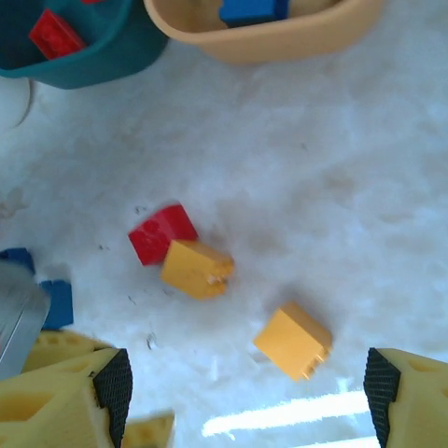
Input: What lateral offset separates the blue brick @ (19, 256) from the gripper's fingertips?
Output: left by 0.222 m
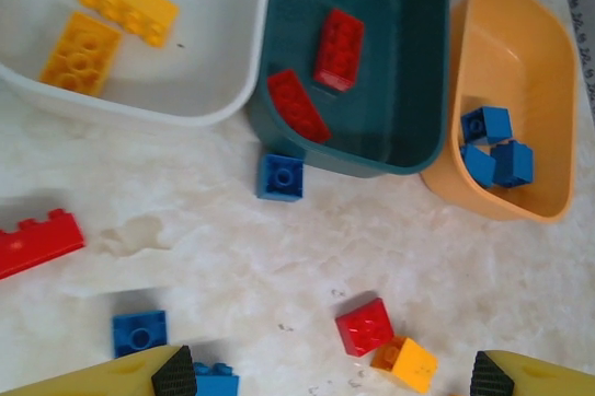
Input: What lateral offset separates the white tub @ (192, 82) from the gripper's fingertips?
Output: left by 0.109 m
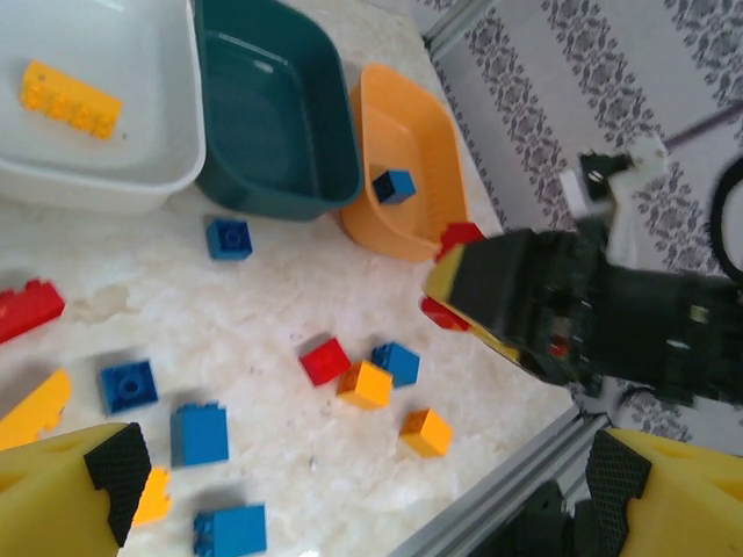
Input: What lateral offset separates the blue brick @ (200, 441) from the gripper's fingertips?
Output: left by 0.116 m
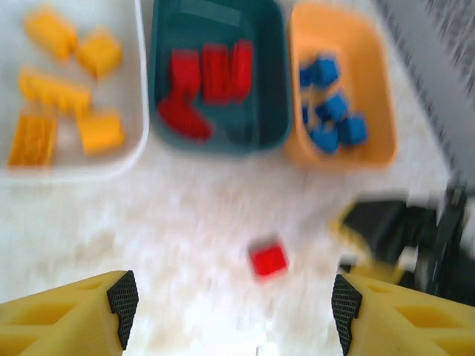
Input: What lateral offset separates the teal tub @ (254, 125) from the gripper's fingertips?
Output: right by 0.027 m
